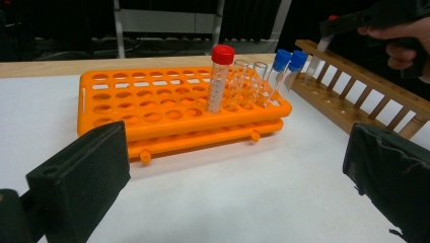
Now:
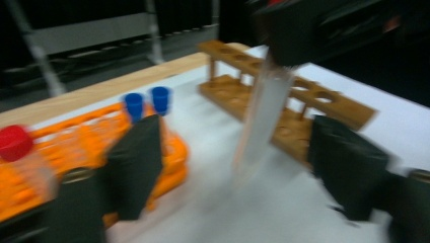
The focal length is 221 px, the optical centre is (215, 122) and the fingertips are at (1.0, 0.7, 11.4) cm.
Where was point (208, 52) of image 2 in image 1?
[303, 46]
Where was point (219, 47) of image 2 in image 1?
[312, 44]
